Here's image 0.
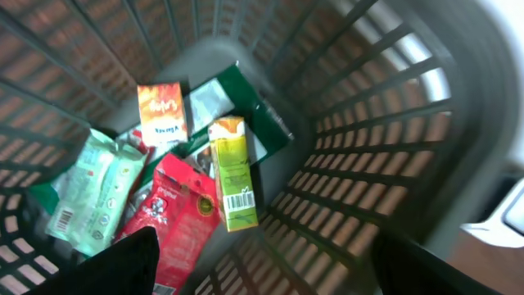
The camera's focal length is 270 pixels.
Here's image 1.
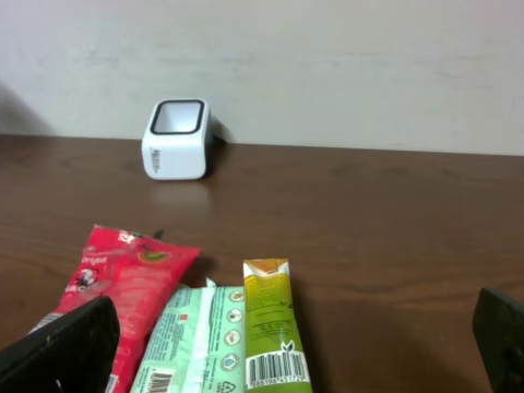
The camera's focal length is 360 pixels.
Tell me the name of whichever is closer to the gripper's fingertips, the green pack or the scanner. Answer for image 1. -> green pack
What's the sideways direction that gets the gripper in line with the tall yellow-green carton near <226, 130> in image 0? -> left
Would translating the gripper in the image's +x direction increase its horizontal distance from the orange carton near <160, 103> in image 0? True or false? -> true
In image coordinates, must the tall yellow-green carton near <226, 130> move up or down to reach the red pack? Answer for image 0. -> down
